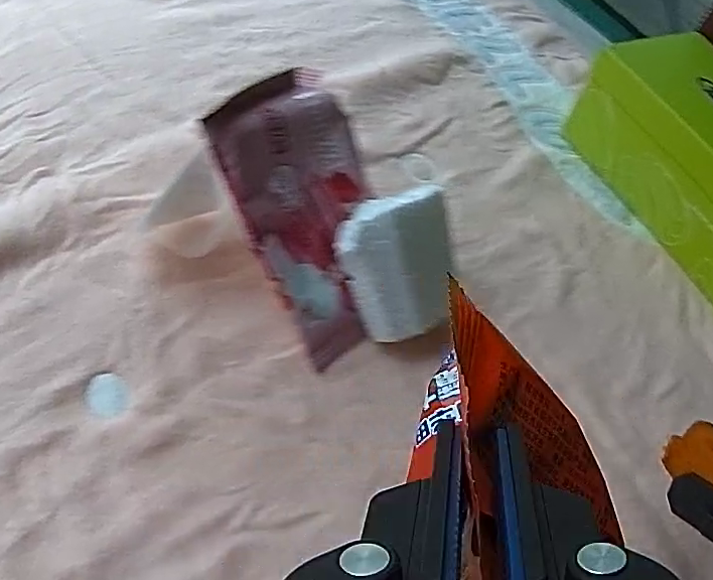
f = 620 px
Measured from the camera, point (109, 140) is 13.2 in away.
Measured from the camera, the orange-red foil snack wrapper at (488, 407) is 4.7 in away.
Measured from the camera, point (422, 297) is 11.4 in away.
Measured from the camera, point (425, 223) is 11.2 in away.
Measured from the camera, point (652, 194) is 16.0 in away.
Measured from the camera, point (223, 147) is 10.1 in away.
